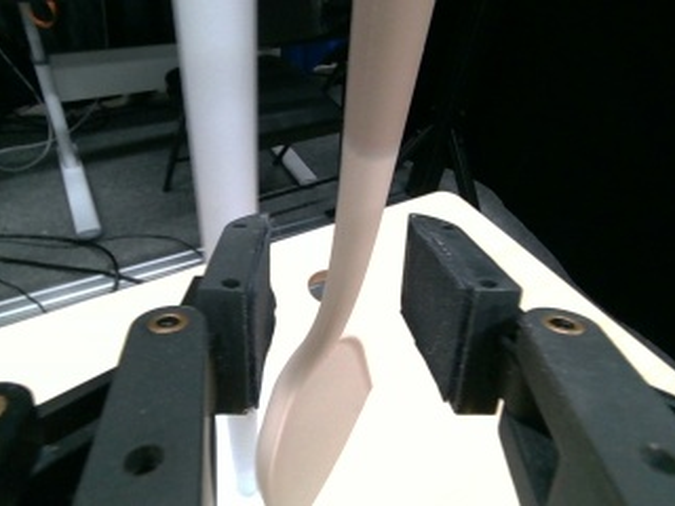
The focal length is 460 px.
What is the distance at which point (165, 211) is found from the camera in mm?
1474

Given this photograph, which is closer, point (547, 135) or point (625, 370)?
point (625, 370)

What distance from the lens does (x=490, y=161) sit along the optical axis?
1.511 meters

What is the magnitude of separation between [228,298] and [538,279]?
529mm

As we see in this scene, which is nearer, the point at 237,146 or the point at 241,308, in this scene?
the point at 241,308

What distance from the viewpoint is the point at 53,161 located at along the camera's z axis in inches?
62.16

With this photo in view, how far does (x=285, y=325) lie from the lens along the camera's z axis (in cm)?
44.0

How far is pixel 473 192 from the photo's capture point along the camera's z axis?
5.126ft

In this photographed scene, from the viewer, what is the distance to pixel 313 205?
1.590 meters

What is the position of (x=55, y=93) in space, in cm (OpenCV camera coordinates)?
(-88.4, -50.0, 137.3)

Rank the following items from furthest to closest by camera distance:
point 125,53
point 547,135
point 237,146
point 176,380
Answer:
point 125,53, point 547,135, point 237,146, point 176,380

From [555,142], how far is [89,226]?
1.356m

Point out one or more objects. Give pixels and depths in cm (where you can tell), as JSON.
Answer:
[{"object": "white pole", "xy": [218, 114], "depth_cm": 11.9}, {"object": "spatula handle", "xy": [357, 209]}]

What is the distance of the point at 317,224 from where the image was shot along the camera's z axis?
1525 mm

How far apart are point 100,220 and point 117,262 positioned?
20.7 centimetres

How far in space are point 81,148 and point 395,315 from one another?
1637 millimetres

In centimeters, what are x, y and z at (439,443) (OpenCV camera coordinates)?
(8.3, 15.6, 37.8)

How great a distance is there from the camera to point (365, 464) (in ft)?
1.147
